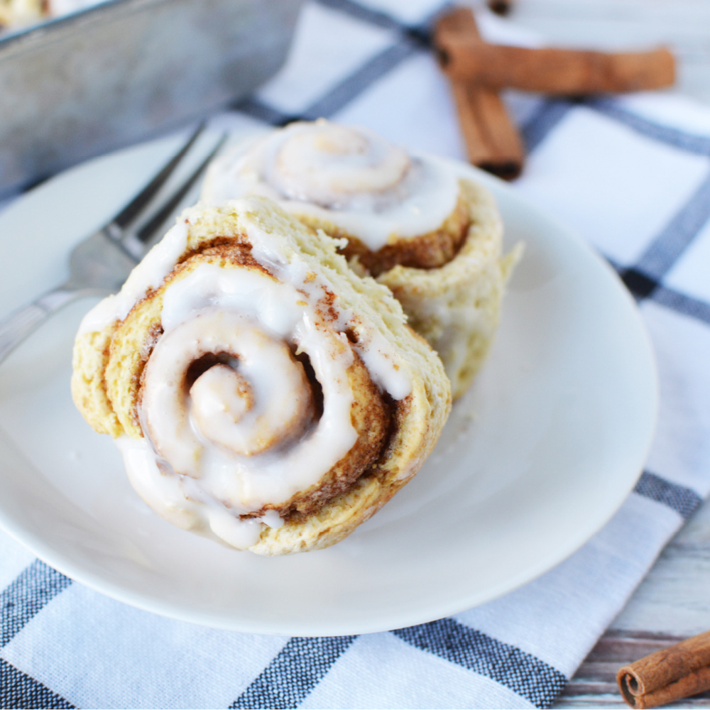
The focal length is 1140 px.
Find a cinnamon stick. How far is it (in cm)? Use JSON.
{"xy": [553, 68], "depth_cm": 42.6}
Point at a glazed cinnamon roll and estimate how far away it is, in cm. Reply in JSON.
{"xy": [257, 382], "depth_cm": 24.4}
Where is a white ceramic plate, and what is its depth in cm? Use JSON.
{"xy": [397, 559], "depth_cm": 26.6}
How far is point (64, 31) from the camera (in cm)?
33.5
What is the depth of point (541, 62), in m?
0.426
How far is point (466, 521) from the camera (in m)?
0.275
